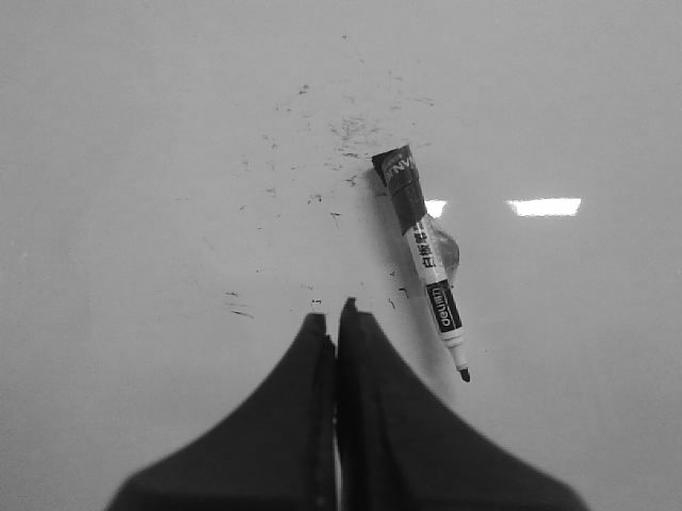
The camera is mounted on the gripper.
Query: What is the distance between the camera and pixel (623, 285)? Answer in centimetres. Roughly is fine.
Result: roughly 31 cm
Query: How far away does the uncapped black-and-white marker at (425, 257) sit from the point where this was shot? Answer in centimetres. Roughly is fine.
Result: roughly 29 cm
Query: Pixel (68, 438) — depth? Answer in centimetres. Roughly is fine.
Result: roughly 32 cm
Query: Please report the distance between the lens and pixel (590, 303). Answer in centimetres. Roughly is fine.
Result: roughly 31 cm
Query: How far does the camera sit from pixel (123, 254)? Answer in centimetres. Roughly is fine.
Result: roughly 33 cm
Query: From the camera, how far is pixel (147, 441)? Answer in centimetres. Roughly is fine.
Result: roughly 32 cm
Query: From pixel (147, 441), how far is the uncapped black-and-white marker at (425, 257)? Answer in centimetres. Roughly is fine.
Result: roughly 20 cm
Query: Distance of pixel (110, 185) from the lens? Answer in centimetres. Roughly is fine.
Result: roughly 33 cm
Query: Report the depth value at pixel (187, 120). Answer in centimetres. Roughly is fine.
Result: roughly 33 cm
